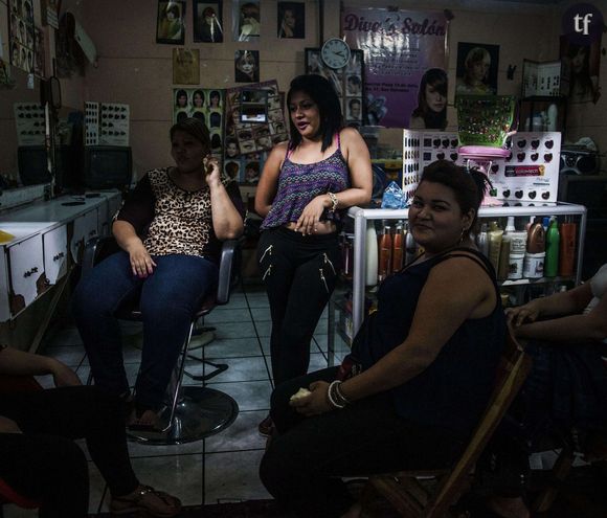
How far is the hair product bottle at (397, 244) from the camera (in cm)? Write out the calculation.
Endpoints: (399, 222), (397, 271)
Physical size ≈ 21.4 cm
Size in pixels = √((399 - 397)² + (271 - 222)²) = 49 px
Focal length ≈ 570 px
Distance = focal length · physical size / size in pixels = 570 · 21.4 / 49 = 248.9 cm
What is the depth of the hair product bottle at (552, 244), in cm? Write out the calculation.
Endpoints: (554, 216), (551, 278)
Physical size ≈ 27.9 cm
Size in pixels = √((554 - 551)² + (278 - 216)²) = 62 px
Distance = focal length · physical size / size in pixels = 570 · 27.9 / 62 = 256.5 cm
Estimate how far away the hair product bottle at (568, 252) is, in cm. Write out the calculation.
Endpoints: (568, 221), (567, 278)
Physical size ≈ 26.2 cm
Size in pixels = √((568 - 567)² + (278 - 221)²) = 57 px
Distance = focal length · physical size / size in pixels = 570 · 26.2 / 57 = 262.0 cm
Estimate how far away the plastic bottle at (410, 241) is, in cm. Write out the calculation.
Endpoints: (408, 223), (407, 264)
Physical size ≈ 18.1 cm
Size in pixels = √((408 - 407)² + (264 - 223)²) = 41 px
Distance = focal length · physical size / size in pixels = 570 · 18.1 / 41 = 251.6 cm
